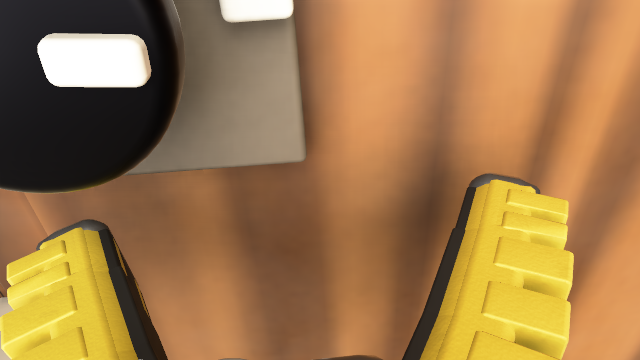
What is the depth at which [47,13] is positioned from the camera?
6.9cm

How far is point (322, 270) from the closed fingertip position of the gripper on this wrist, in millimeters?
48

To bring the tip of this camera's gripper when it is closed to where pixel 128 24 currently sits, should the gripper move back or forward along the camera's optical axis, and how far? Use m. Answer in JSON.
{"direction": "back", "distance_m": 0.058}

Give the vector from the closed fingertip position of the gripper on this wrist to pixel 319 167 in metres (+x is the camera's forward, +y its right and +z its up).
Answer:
(0.016, 0.007, 0.023)

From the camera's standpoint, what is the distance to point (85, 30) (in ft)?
0.233

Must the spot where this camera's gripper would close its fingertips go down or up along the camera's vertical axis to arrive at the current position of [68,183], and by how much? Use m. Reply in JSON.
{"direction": "up", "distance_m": 0.018}

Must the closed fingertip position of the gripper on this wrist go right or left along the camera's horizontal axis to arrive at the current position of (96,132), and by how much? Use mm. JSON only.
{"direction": "left", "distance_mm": 33}

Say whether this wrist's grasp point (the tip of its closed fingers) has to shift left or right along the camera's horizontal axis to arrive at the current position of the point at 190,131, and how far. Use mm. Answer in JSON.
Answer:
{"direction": "left", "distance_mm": 28}

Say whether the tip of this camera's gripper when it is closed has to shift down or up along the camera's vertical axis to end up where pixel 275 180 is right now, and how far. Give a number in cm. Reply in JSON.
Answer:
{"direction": "up", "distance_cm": 1.9}

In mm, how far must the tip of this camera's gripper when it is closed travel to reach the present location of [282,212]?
28

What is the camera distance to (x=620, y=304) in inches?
7.74

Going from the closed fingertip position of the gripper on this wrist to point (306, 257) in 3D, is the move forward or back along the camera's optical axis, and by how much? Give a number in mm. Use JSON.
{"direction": "forward", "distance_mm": 40}

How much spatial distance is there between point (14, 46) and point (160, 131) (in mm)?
26

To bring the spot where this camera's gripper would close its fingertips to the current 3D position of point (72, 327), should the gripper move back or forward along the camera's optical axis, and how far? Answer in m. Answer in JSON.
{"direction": "back", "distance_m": 0.036}

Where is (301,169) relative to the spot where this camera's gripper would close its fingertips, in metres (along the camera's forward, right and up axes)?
(0.016, 0.002, 0.022)

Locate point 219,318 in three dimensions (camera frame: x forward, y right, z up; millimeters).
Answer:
(187, -42, -58)

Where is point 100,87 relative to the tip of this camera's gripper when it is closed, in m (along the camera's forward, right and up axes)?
(-0.052, -0.030, 0.035)

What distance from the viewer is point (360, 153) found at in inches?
5.62

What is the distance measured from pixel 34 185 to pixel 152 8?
44 millimetres
